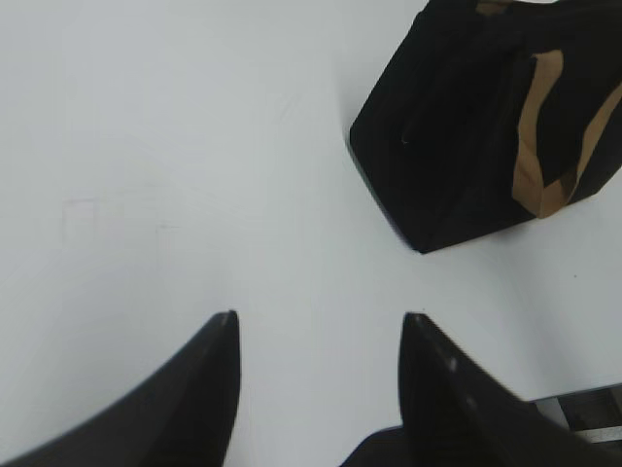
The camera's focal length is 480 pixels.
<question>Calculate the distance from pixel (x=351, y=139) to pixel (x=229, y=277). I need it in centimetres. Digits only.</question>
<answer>19.3</answer>
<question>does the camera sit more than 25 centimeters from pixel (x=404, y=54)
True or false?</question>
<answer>True.</answer>
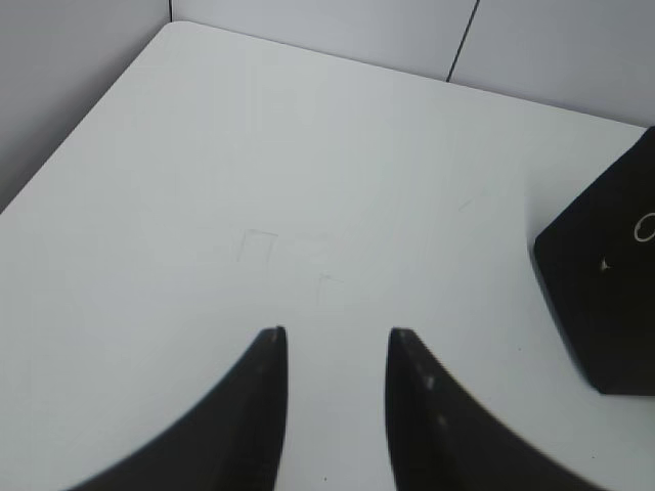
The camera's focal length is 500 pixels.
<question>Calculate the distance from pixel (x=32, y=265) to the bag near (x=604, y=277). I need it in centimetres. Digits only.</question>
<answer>43.3</answer>
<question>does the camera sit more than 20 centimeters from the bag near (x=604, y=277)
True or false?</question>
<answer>True.</answer>
